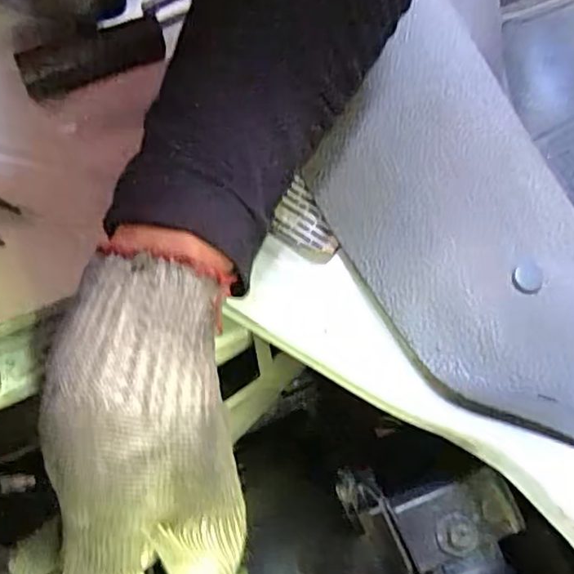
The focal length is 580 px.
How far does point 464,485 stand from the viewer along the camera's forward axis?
276 millimetres

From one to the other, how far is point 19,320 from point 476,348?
0.22m

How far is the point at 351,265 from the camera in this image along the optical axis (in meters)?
0.30

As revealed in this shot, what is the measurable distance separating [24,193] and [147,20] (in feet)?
0.39

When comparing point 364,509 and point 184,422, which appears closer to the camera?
point 184,422

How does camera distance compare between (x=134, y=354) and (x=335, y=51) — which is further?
(x=335, y=51)

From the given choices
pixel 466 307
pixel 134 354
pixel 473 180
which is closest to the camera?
pixel 134 354

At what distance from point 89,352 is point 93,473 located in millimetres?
38

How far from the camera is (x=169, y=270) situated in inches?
7.62

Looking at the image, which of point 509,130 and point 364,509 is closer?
point 364,509

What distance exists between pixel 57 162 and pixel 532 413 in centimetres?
26.4

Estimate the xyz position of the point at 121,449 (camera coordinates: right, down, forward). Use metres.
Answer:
(-0.049, 0.048, 0.161)

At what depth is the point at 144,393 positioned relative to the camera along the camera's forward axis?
17.1 cm

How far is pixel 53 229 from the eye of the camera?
292 mm

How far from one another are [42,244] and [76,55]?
0.370 feet

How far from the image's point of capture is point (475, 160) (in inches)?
13.45

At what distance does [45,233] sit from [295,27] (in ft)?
0.51

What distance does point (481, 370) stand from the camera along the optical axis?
272 millimetres

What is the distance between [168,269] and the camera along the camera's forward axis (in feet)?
0.64

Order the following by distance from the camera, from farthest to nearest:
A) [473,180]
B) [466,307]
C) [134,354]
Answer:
1. [473,180]
2. [466,307]
3. [134,354]

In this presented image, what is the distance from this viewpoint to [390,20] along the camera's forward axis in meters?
0.30

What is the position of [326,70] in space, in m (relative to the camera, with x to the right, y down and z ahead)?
(0.016, -0.096, 0.313)

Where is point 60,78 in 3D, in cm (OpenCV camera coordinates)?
(-12.3, -10.5, 33.9)
